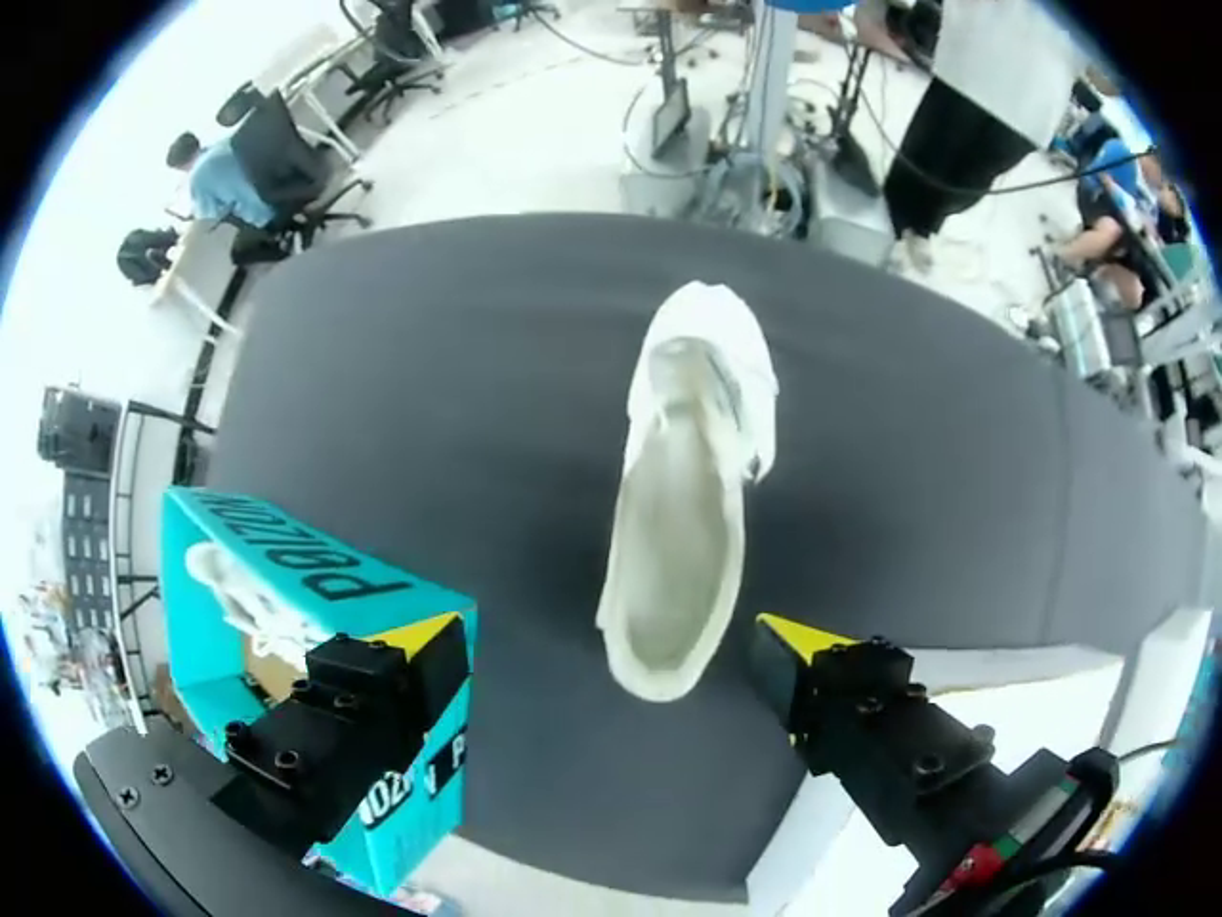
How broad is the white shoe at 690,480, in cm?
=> 6.7cm
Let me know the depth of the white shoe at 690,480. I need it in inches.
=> 8.3in
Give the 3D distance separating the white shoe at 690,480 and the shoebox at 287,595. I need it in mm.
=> 260mm
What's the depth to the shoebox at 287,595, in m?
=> 0.185m
